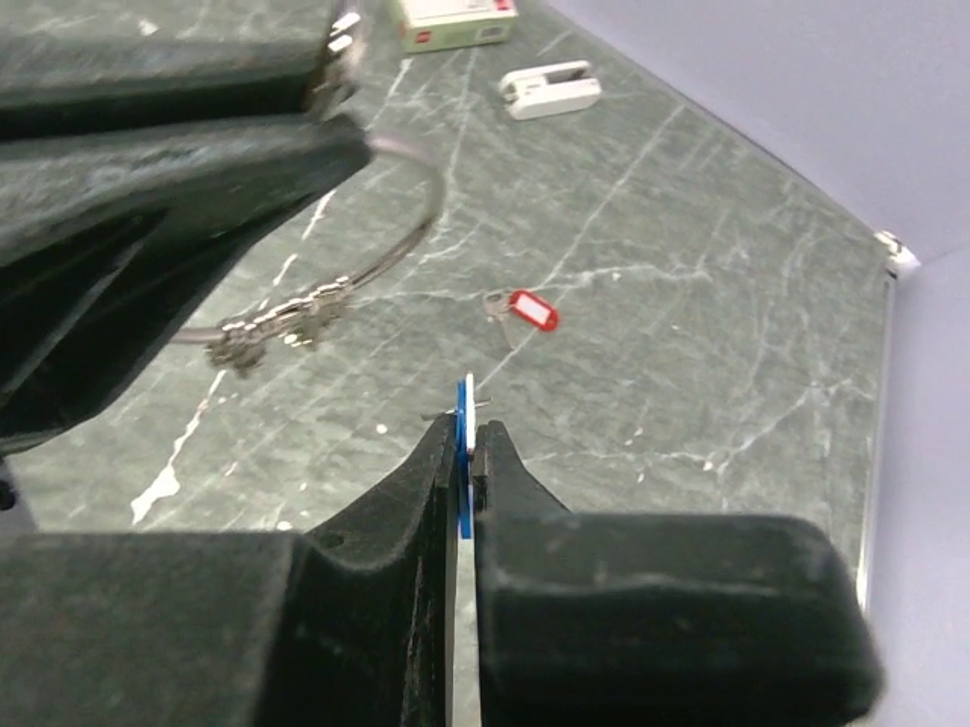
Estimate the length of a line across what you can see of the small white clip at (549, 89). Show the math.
Actual size ≈ 4.3 cm
Edges: (546, 67), (554, 113)
Size in the image = sqrt((554 - 546)^2 + (113 - 67)^2) = 47 px
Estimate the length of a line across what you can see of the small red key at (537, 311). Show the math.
Actual size ≈ 4.8 cm
Edges: (511, 295), (557, 324)
Size in the image = sqrt((557 - 511)^2 + (324 - 295)^2) = 54 px
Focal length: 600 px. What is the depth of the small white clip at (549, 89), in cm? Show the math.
Distance from the camera = focal length * actual size / size in the image = 600 * 4.3 / 47 = 54.9 cm
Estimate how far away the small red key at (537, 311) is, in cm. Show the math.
Distance from the camera = focal length * actual size / size in the image = 600 * 4.8 / 54 = 53.3 cm
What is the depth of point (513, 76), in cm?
55.0
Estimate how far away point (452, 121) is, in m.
0.543
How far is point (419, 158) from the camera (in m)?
0.517
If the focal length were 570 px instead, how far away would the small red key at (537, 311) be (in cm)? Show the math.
Distance from the camera = focal length * actual size / size in the image = 570 * 4.8 / 54 = 50.7 cm
